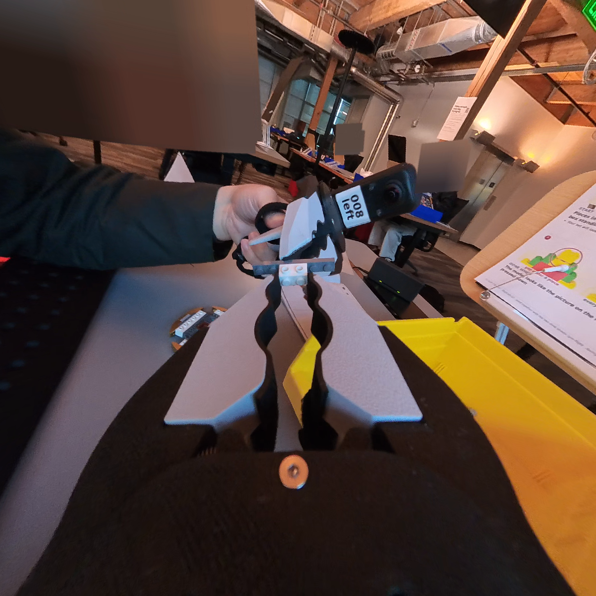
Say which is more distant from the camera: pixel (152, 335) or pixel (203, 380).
pixel (152, 335)
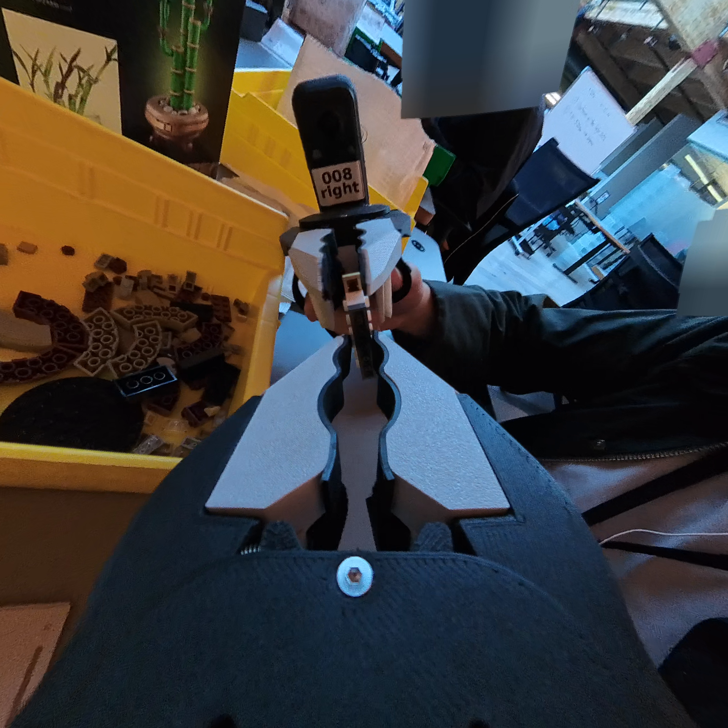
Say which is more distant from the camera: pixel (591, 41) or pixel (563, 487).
pixel (591, 41)
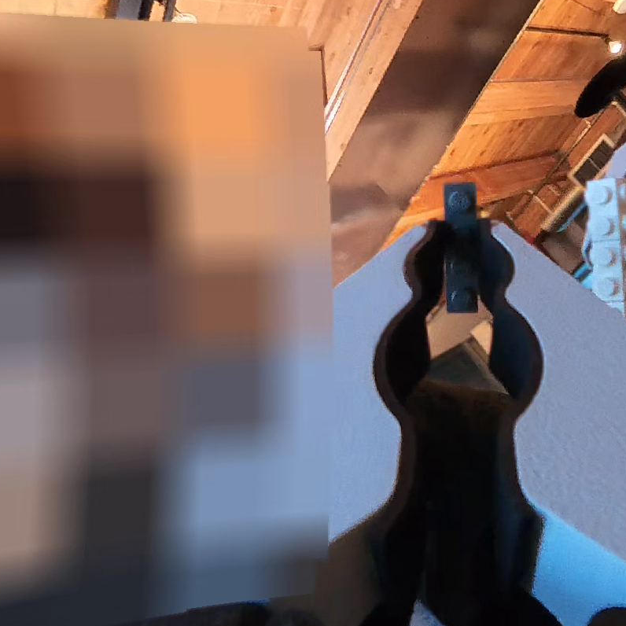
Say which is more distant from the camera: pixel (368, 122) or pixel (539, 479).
pixel (368, 122)
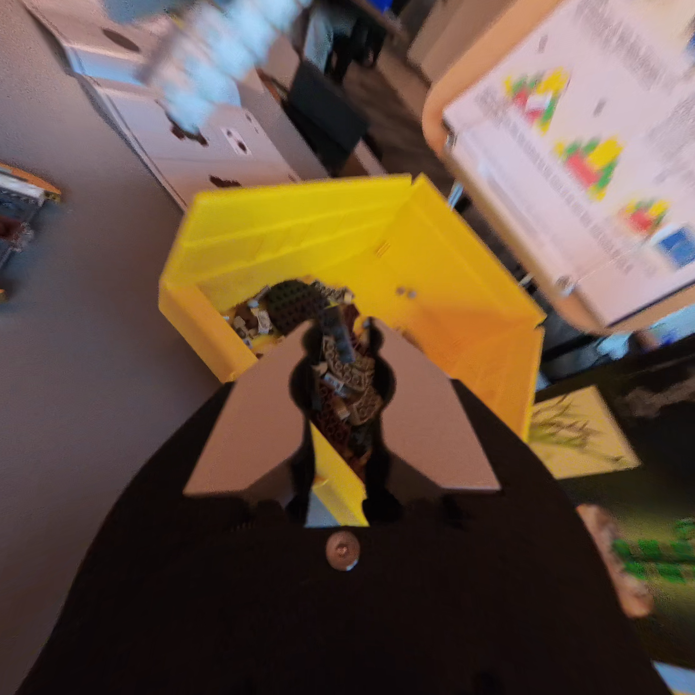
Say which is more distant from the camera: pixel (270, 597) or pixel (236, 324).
pixel (236, 324)
